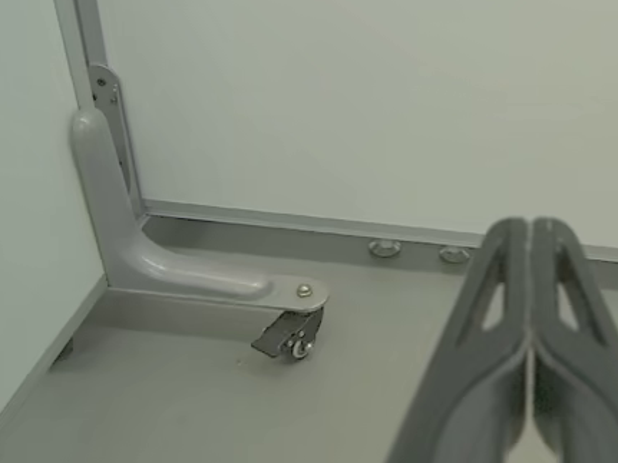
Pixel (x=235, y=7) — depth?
about 68.2cm

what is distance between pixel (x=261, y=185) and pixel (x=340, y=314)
about 16.3cm

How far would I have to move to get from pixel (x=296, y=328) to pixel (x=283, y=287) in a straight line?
about 4.3cm

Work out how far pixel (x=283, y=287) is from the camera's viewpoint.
about 72.7cm

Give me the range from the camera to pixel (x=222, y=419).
about 69.4cm

